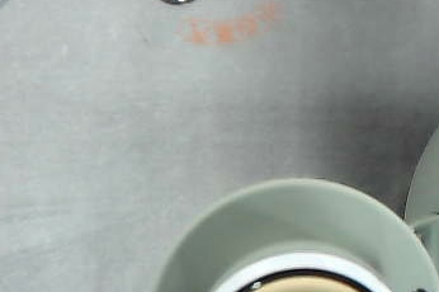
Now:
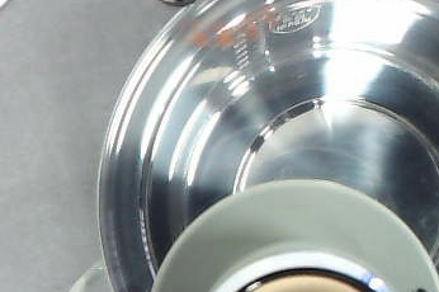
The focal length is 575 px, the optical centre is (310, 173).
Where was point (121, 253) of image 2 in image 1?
out of view
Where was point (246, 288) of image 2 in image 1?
moved
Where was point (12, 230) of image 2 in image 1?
[277, 144]
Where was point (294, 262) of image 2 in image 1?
moved
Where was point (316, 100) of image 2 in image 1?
out of view
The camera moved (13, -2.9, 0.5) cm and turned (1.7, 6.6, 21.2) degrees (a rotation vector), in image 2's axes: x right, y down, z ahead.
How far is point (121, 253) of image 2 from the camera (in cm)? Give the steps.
Match in image 1: out of view, so can't triangulate
Depth by eye ≈ 25.9 cm
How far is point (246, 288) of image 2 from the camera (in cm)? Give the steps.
Match in image 1: it moved, so can't triangulate
Depth by eye ≈ 10.5 cm
